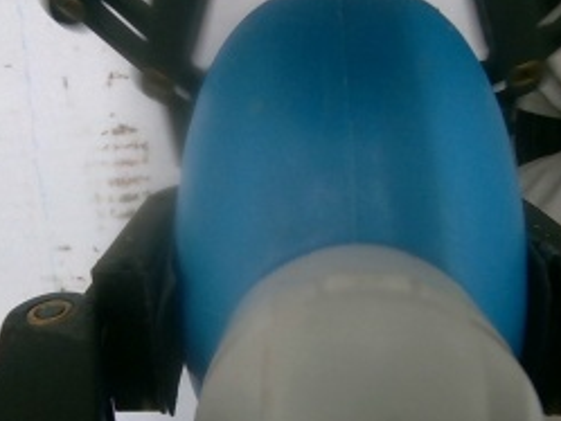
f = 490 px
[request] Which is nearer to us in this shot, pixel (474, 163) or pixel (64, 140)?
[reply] pixel (474, 163)
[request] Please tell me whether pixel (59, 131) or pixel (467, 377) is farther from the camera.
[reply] pixel (59, 131)
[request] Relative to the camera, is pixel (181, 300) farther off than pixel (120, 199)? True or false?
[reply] false
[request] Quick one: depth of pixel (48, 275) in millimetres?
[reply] about 348 millimetres
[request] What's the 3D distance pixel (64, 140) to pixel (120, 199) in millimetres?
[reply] about 53 millimetres
